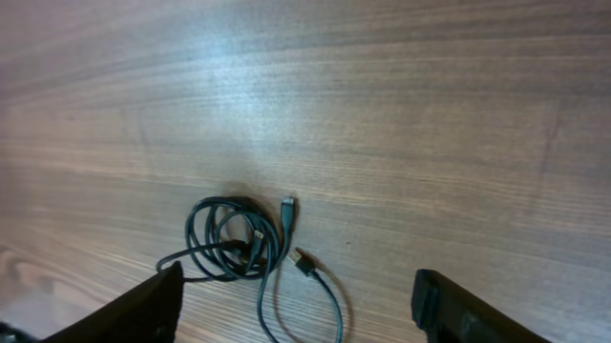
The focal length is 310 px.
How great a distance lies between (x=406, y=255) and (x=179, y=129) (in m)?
0.30

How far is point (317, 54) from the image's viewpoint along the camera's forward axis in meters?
0.30

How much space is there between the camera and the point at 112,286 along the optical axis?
1.724ft

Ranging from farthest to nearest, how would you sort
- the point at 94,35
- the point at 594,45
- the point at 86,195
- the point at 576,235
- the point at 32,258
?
the point at 32,258 → the point at 86,195 → the point at 94,35 → the point at 576,235 → the point at 594,45

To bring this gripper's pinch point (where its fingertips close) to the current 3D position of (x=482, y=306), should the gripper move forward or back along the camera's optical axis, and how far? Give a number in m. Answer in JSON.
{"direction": "back", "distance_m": 0.025}

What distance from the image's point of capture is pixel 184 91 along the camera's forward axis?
14.66 inches

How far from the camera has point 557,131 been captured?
23.2 cm

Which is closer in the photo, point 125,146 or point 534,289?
point 534,289

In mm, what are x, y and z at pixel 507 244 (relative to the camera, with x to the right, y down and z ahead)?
(175, 63, 262)

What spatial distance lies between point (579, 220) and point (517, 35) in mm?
150

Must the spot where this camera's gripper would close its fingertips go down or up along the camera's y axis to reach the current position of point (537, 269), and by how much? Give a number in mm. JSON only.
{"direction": "down", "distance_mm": 47}

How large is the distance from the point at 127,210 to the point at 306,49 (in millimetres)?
361

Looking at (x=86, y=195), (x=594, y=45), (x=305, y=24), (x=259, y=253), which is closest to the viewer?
(x=594, y=45)

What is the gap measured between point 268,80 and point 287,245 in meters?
0.18

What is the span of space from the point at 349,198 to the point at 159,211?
0.913 ft

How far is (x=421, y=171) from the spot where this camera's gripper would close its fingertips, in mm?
216

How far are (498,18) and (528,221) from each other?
163 millimetres

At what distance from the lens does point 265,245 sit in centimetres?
36.0

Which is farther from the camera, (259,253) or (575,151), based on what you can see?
(259,253)

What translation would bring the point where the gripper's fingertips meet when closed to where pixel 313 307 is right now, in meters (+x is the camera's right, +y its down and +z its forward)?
(0.013, 0.124, 0.263)

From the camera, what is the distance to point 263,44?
0.32 m

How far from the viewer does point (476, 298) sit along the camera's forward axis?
2.90 inches

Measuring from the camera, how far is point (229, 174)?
0.37 m

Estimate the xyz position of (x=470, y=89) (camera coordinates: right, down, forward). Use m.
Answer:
(0.136, -0.066, 0.250)

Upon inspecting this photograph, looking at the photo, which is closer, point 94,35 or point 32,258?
point 94,35

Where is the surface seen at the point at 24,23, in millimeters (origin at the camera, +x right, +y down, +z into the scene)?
(-432, -230, 478)

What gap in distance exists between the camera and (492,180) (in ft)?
0.84
